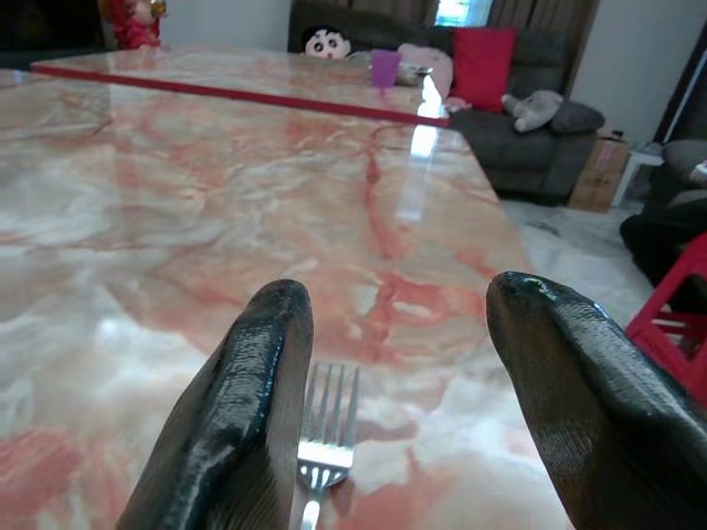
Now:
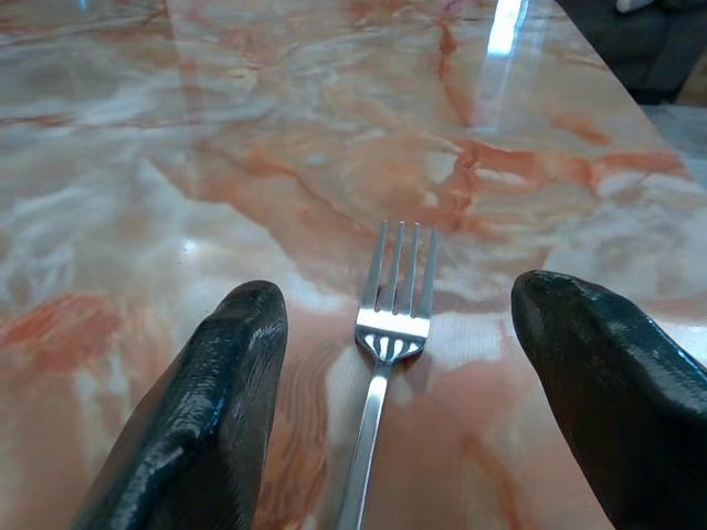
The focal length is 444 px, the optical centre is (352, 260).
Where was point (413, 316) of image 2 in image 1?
[339, 445]
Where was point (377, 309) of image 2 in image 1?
[310, 440]
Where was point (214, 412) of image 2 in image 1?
on the gripper
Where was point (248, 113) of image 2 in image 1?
[197, 238]
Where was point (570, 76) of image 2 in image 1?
[471, 211]
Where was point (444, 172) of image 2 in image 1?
[367, 304]
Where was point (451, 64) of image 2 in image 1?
[375, 194]
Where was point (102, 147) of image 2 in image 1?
[56, 270]
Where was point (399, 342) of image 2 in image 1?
[327, 472]
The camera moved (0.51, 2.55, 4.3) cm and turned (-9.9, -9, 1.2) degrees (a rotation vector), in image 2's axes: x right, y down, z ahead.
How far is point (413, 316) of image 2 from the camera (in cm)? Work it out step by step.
In image 1: (339, 445)
Lens distortion: small
Corrected for the turn = (339, 445) rotated by (9.9, 9, -1.2) degrees = (411, 361)
Parallax in y = 361 - 316 = 45 px
Pixels from centre = 361 - 260 = 101 px
Depth = (focal length × move down - pixels from centre × move ahead) / parallax = (444 × 2.55 - 101 × 4.3) / 45 = (1132.2 - 434.3) / 45 = 697.9 / 45 = 15.5 cm
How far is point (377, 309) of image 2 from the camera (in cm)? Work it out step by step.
In image 1: (310, 440)
Lens distortion: small
Corrected for the turn = (310, 440) rotated by (9.9, 9, -1.2) degrees = (383, 355)
Parallax in y = 355 - 309 = 46 px
Pixels from centre = 355 - 260 = 95 px
Depth = (focal length × move down - pixels from centre × move ahead) / parallax = (444 × 2.55 - 95 × 4.3) / 46 = (1132.2 - 408.5) / 46 = 723.7 / 46 = 15.7 cm
